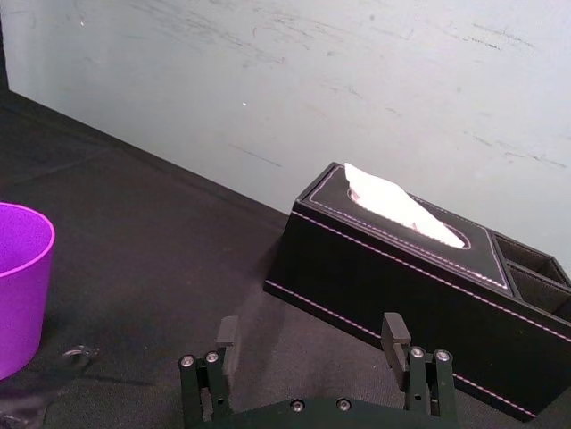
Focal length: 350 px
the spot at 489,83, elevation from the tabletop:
216 millimeters.
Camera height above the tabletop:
210 millimeters.
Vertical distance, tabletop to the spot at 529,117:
193 millimeters.
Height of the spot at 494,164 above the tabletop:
111 millimeters.
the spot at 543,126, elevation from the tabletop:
188 millimeters.
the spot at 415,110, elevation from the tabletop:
143 millimeters.
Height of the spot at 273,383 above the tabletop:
0 millimeters.
